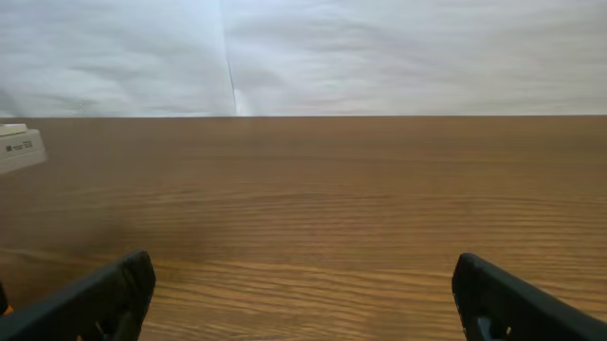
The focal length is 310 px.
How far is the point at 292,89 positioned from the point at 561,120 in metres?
0.502

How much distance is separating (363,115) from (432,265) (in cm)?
37.9

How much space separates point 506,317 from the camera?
0.074m

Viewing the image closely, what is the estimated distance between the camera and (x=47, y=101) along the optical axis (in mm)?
695

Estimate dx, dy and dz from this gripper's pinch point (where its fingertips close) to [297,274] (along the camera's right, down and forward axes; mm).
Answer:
(-5, 70, 210)

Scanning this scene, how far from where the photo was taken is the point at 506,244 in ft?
1.067

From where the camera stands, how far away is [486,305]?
8.1cm

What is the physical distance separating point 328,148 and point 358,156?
57 millimetres

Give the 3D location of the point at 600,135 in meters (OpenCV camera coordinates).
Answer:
(0.494, -0.063, 0.511)

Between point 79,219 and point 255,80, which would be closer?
point 79,219

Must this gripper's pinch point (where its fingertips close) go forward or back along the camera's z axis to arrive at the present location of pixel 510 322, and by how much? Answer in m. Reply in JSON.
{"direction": "back", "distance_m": 0.027}

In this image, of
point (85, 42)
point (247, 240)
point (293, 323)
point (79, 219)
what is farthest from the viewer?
point (85, 42)

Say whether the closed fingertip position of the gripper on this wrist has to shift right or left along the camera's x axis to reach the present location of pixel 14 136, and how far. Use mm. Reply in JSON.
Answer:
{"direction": "left", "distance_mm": 198}

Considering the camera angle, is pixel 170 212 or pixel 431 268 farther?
pixel 170 212

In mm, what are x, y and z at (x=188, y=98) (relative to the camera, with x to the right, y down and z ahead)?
(-239, -159, 650)

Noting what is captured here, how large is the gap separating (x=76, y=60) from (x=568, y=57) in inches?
36.37

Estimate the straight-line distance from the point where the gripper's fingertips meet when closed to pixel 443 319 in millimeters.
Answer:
221

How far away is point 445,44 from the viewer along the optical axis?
536 millimetres

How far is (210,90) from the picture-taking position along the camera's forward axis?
0.634 m

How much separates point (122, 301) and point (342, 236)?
0.937ft

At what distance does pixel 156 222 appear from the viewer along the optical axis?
0.388 m

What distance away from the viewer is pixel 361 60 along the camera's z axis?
0.566 metres

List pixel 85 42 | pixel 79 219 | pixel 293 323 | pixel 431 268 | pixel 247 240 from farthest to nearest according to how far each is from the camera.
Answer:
pixel 85 42 > pixel 79 219 > pixel 247 240 > pixel 431 268 > pixel 293 323

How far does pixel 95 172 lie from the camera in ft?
1.628

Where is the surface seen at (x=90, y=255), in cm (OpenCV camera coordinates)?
(-23.7, 9.1, 34.5)

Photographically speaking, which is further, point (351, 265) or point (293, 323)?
point (351, 265)

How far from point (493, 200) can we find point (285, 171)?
281 mm
